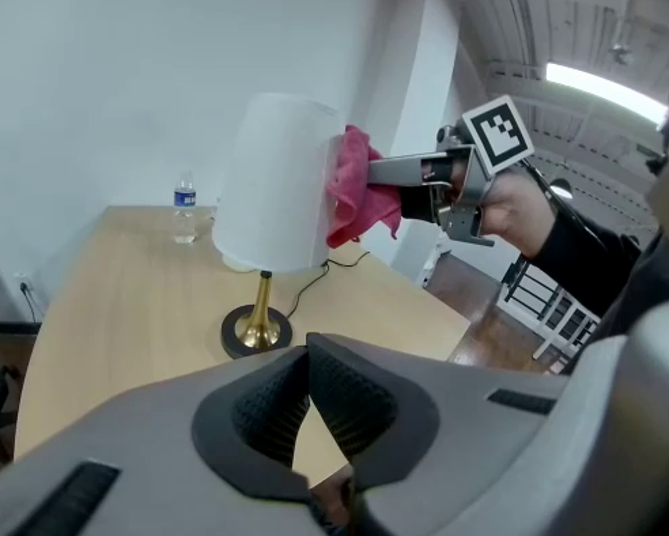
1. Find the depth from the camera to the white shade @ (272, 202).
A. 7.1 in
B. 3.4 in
A
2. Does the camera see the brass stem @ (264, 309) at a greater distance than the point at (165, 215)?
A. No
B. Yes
A
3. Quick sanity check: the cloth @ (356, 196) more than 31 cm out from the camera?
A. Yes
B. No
B
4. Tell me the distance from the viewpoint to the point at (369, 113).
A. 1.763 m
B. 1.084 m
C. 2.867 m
B
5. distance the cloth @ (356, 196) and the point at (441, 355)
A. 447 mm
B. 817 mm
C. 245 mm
A
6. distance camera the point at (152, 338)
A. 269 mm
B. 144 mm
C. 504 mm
A
